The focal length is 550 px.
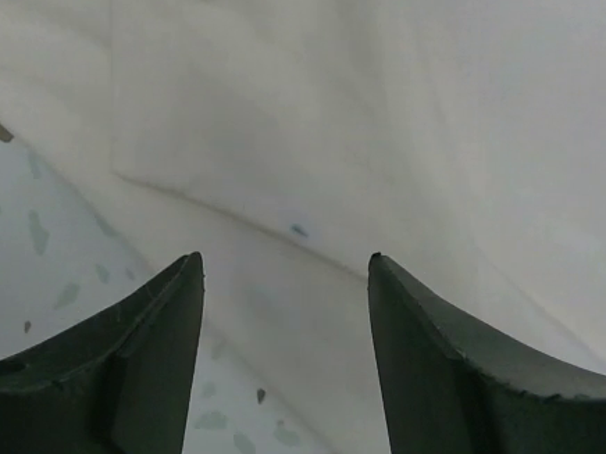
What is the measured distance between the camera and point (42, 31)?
0.21 m

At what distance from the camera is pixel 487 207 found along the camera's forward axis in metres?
0.21

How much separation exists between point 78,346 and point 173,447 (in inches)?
1.61

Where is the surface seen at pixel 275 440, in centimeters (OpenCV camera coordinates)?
(-1.1, 8.9, 23.1)

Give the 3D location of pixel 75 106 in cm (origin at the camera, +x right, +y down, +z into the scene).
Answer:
(-9.1, -4.9, 21.5)

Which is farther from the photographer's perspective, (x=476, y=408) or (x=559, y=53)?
(x=559, y=53)

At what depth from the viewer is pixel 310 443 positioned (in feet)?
0.76

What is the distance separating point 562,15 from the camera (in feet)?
0.66

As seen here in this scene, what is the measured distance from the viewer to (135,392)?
3.36 inches

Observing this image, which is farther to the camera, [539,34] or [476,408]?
[539,34]

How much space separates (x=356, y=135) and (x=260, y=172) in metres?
0.04

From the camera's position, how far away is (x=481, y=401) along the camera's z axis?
0.06m

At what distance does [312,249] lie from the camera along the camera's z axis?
0.22 meters

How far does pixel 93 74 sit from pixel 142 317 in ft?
0.49

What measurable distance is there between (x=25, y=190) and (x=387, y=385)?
0.569 ft

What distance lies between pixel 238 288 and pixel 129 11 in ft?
0.39

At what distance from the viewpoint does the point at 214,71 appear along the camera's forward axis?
21.0 cm

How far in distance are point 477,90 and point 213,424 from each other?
0.17 meters

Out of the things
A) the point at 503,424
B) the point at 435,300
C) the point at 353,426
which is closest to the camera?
the point at 503,424

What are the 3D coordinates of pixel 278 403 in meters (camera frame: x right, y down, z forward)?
(-0.010, 0.073, 0.228)

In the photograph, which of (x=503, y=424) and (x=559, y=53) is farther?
(x=559, y=53)

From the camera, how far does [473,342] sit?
0.09 m

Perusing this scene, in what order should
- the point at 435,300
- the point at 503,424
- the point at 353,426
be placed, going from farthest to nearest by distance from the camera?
the point at 353,426, the point at 435,300, the point at 503,424
